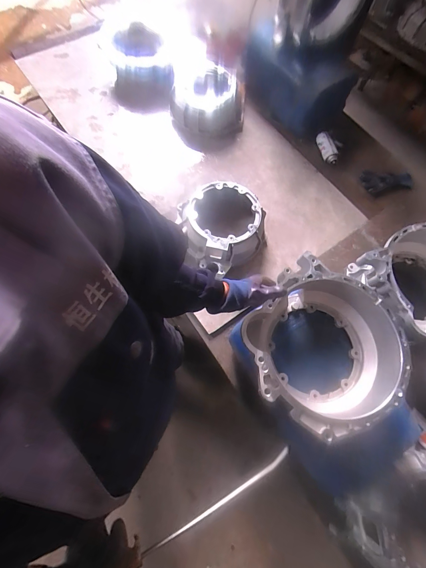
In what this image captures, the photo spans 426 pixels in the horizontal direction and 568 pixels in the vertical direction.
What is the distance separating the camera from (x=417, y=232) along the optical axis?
2.714ft

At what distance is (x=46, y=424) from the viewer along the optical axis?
182 mm

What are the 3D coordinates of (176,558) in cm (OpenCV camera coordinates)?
(-15.4, 115.9, 117.5)

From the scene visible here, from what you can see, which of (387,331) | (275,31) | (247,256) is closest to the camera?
(387,331)

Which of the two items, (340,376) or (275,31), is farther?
(275,31)

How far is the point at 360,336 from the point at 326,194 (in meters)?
0.70

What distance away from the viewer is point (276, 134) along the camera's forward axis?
1313mm

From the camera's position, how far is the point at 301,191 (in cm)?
115.1

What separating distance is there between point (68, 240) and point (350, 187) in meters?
1.25

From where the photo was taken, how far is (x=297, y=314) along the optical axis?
2.405 feet

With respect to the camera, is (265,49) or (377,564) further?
(265,49)

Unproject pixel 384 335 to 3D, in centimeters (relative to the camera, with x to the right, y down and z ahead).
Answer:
(38.7, 11.6, 62.7)

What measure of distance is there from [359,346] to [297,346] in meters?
0.15

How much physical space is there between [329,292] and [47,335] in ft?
2.15

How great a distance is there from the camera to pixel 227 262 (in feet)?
3.23

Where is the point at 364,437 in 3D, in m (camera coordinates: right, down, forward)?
(0.376, 0.383, 0.692)

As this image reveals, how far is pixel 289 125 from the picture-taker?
1.44 meters

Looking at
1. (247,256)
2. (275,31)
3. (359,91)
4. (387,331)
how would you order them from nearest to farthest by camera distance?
(387,331) → (247,256) → (275,31) → (359,91)

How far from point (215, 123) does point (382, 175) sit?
788 mm

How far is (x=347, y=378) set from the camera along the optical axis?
0.67m

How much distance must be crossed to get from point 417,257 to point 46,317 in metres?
1.04

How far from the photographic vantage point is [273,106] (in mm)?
1428
